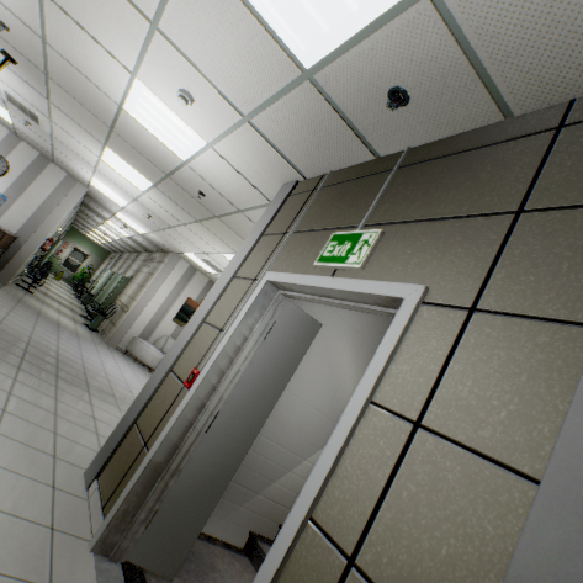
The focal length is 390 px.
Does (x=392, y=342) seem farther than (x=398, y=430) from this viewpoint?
Yes

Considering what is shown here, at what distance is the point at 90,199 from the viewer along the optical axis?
1193 centimetres

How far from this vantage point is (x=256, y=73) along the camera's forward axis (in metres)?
2.85

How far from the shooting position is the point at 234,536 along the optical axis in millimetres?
3989

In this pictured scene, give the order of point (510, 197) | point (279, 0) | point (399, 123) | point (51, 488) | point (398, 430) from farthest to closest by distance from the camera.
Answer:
1. point (51, 488)
2. point (399, 123)
3. point (279, 0)
4. point (510, 197)
5. point (398, 430)

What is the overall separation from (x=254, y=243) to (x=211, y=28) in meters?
1.77

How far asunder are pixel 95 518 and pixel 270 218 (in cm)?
277

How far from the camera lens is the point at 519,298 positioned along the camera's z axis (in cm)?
147

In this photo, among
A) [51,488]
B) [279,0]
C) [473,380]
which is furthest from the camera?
[51,488]

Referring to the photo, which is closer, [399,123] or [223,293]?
[399,123]

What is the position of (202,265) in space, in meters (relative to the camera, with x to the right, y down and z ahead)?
(-2.57, -0.77, 11.24)

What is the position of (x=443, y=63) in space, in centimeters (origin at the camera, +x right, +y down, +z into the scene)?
(79, -120, 203)

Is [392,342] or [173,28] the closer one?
[392,342]

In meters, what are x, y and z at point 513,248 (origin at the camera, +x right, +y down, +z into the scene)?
(0.89, -0.18, 1.62)

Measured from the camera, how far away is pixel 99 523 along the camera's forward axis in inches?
107

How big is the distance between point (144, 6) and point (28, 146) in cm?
924

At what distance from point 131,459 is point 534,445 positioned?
2.75 metres

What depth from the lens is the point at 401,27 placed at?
6.48 ft

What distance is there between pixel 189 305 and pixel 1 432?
928cm

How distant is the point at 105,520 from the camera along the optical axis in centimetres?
263

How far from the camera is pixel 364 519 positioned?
1.42 m

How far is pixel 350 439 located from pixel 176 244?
9.79 m

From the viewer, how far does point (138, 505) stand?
8.74ft
